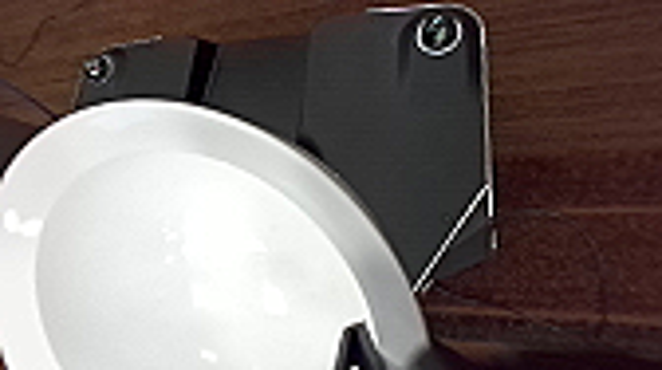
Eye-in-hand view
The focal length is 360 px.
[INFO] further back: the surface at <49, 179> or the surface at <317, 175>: the surface at <49, 179>
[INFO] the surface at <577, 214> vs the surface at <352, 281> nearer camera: the surface at <352, 281>
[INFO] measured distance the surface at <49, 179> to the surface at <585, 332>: 77 cm
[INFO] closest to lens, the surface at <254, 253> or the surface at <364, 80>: the surface at <254, 253>
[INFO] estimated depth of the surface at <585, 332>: 61 cm
